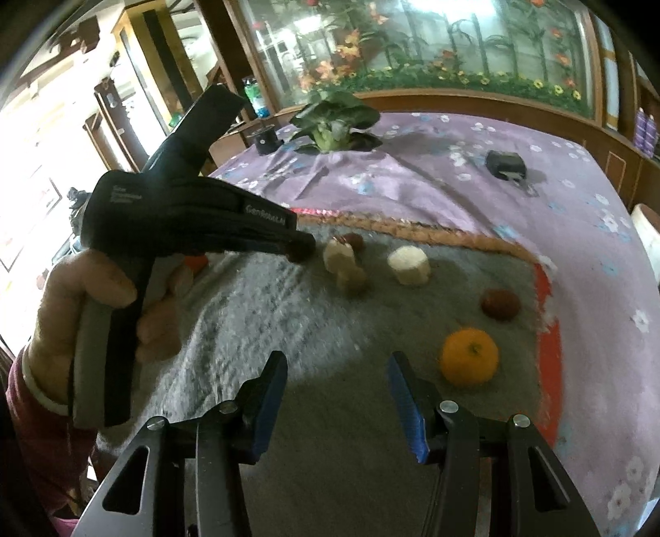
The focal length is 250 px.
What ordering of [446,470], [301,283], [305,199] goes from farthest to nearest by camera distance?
[305,199], [301,283], [446,470]

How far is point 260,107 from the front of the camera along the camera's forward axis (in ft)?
4.004

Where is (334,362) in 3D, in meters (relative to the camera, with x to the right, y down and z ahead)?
(0.001, 0.044, 0.159)

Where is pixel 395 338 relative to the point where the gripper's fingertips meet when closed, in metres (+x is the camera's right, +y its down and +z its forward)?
(0.039, -0.008, 0.028)

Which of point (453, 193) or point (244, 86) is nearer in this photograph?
point (453, 193)

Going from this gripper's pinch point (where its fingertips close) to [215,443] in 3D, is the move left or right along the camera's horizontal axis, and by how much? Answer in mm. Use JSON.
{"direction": "left", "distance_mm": 34}

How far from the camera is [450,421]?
66mm

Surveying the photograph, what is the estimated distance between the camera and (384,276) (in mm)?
191

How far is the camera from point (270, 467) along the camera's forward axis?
0.123 meters

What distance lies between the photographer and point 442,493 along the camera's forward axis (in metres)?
0.041

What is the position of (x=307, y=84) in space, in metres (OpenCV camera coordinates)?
(-0.140, -1.171, 1.067)

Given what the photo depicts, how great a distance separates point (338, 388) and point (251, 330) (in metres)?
0.087

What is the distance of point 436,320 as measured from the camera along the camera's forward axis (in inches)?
6.16

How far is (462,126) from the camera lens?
38.4cm

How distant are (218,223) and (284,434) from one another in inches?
4.84

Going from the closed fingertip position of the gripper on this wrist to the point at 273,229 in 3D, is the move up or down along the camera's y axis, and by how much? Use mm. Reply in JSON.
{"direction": "up", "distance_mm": 70}

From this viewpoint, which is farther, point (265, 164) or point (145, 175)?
point (265, 164)

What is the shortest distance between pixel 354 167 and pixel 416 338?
0.275 meters

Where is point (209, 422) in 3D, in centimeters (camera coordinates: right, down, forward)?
(-3.8, 4.0, 6.5)

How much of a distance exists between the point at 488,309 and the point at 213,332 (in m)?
0.213

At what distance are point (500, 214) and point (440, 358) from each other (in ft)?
0.584

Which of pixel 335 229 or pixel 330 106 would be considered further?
pixel 330 106

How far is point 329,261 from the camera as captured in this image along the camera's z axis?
0.640 ft

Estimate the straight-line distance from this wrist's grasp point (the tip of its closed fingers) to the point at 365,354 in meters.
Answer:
0.034

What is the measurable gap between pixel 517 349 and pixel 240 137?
170.5cm

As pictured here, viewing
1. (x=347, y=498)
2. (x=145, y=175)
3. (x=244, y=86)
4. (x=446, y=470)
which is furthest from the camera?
(x=244, y=86)

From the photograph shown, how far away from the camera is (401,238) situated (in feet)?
0.678
